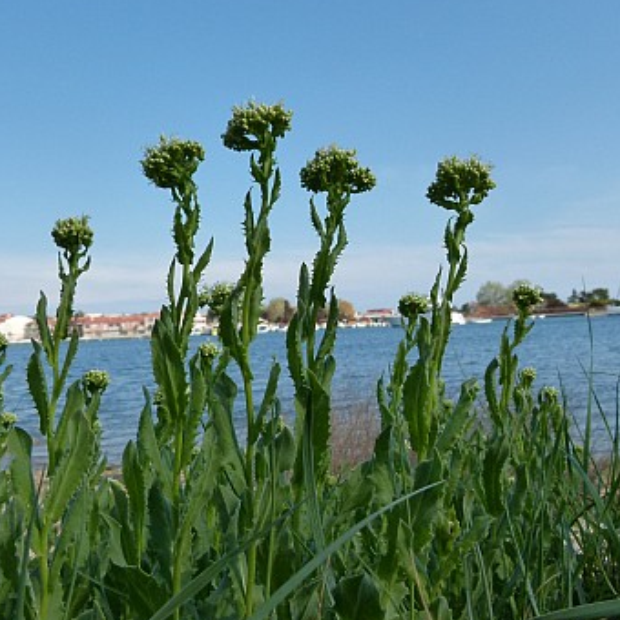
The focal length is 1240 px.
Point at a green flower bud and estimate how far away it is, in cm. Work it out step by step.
Location: (460, 183)
Edge pixels: (425, 196), (489, 170)
Apparent size = sqrt((489 - 425)^2 + (196 - 170)^2) = 69 px
True size ≈ 3.5 cm
Distance = focal length * true size / apparent size = 1240 * 3.5 / 69 = 62.9 cm
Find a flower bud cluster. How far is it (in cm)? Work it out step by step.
Location: (336, 172)
Edge pixels: (301, 168), (374, 177)
Apparent size = sqrt((374 - 301)^2 + (177 - 168)^2) = 74 px
True size ≈ 3.5 cm
Distance = focal length * true size / apparent size = 1240 * 3.5 / 74 = 58.6 cm
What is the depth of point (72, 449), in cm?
49.3
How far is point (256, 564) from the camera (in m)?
0.492
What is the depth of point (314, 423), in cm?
49.8
